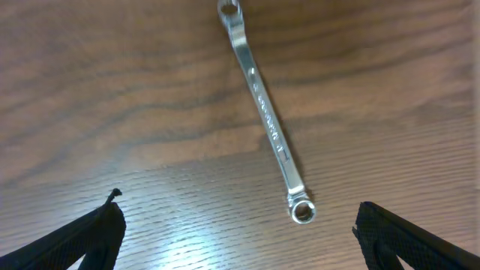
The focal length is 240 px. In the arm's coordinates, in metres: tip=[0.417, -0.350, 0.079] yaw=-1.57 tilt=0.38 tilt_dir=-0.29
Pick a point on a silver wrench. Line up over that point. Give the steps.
Silver wrench: at (302, 210)
Spot straight below the gripper: (225, 173)
Offset right in the picture ≈ 0.057 m
Offset up in the picture ≈ -0.028 m
Picture right, in the arm's axes = (cos(yaw), sin(yaw)) = (cos(-1.57), sin(-1.57)) = (0.001, -1.000)
Picture up, in the arm's axes = (-sin(yaw), cos(yaw)) = (1.000, 0.001)
Move = offset right · picture right + offset up · picture up = 0.057 · (0.001, -1.000) + (-0.028) · (1.000, 0.001) = (-0.028, -0.057) m
New position = tip + move = (0.417, -0.350) + (-0.028, -0.057) = (0.389, -0.407) m
Length of the move = √((-0.028)² + (-0.057)²) = 0.064 m
Lined up already (within 0.02 m)? 0.064 ≥ 0.02, so no
